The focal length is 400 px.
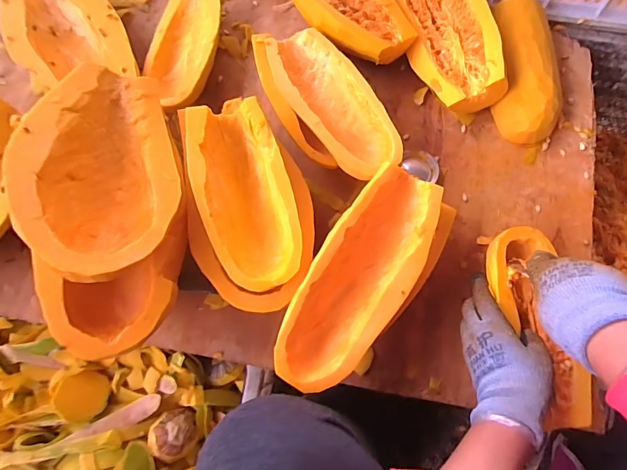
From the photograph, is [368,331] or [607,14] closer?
[368,331]

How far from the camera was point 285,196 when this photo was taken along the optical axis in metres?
0.430

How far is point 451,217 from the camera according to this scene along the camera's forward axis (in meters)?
0.449

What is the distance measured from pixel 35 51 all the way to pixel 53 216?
1.076 ft

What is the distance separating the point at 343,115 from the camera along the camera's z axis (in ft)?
1.649

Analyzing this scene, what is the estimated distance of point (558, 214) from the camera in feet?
1.600

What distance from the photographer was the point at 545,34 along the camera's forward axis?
0.501 m

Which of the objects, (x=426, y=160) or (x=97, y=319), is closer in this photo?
(x=97, y=319)

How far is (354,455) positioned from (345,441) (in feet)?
0.042

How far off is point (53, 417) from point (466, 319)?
53.3 centimetres

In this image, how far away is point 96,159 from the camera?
0.456 m

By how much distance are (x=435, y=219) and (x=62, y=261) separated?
335 mm

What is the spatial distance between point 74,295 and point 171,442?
24.9 cm

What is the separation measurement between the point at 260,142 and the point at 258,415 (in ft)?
0.889

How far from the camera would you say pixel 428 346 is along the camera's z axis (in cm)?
47.7

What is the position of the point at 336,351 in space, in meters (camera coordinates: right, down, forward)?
(0.028, 0.119, 0.419)

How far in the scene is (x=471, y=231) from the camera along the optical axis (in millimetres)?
498

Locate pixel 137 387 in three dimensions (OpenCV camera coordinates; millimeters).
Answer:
(-237, 208, 608)

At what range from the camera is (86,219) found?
425 mm

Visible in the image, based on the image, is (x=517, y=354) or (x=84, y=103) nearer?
(x=517, y=354)

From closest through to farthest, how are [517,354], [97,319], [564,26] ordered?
[517,354] → [97,319] → [564,26]

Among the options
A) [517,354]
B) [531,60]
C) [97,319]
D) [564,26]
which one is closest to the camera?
[517,354]

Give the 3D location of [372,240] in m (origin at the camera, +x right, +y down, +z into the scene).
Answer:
(0.071, 0.005, 0.449)
